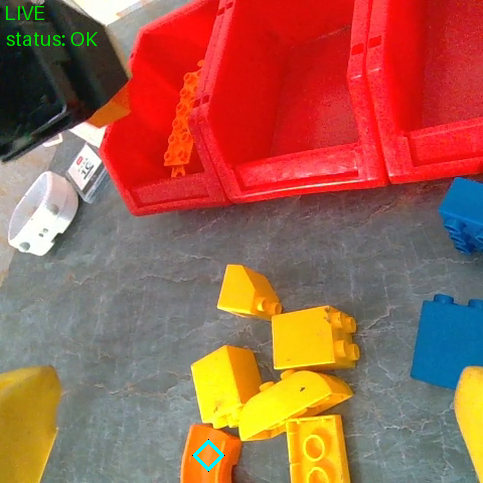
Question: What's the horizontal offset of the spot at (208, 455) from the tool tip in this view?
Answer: Left 0.032 meters

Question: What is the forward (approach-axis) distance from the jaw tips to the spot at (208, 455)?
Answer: 0.097 meters

